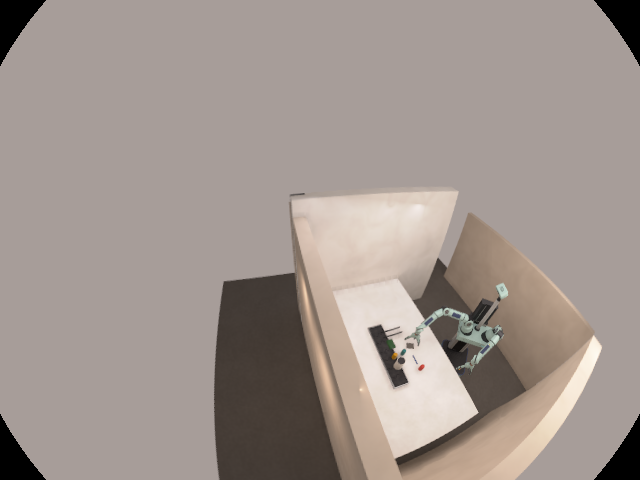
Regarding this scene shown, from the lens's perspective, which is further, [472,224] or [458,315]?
[472,224]

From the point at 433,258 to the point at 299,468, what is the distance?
3628mm

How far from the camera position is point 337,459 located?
4.902 ft

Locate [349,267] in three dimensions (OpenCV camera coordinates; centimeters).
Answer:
(39.9, 37.2, 293.6)

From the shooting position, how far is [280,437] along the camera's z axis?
6.299ft

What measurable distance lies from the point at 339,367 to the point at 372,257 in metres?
2.064

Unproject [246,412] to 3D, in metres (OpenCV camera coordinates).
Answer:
(-0.976, 2.290, 2.168)

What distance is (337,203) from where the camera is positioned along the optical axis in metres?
2.355

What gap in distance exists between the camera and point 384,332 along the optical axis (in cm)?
248.4

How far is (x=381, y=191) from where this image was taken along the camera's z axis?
2.455 meters

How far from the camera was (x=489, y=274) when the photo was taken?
303.0 cm

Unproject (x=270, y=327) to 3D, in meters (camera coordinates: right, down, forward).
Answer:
(-0.824, 1.456, 3.393)

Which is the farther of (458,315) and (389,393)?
(458,315)

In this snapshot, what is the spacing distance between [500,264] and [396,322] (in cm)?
211.8

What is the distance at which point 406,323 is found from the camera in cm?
260.0

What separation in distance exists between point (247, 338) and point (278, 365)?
0.715 metres

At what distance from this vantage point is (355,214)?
2.485 m

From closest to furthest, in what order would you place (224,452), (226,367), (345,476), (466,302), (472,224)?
(345,476) < (224,452) < (226,367) < (472,224) < (466,302)

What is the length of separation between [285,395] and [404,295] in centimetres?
222.3

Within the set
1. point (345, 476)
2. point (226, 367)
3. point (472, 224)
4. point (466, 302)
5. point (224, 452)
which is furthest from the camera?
point (466, 302)

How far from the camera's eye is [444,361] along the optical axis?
2067 mm

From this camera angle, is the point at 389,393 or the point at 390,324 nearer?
the point at 389,393

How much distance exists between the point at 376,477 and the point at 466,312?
3965mm
